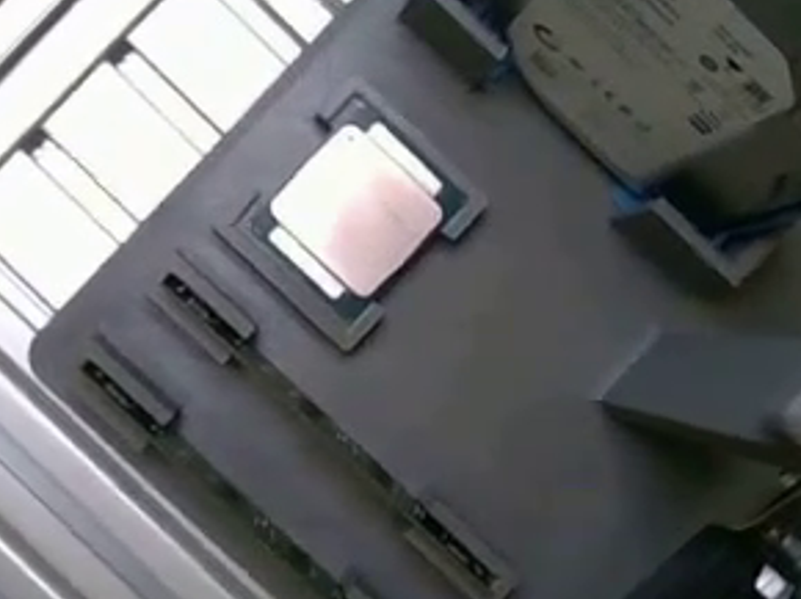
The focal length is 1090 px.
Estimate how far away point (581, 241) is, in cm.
34.4
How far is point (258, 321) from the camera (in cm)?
34.5
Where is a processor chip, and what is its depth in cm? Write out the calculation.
Pixel: (354, 211)
Edges: (302, 266), (413, 155)
Span in pixels = sqrt((413 - 302)**2 + (266 - 155)**2) = 157 px
Actual span ~ 4.8 cm
Distance = focal length * actual span / span in pixels = 1090 * 4.8 / 157 = 33.3 cm
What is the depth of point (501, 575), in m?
0.33
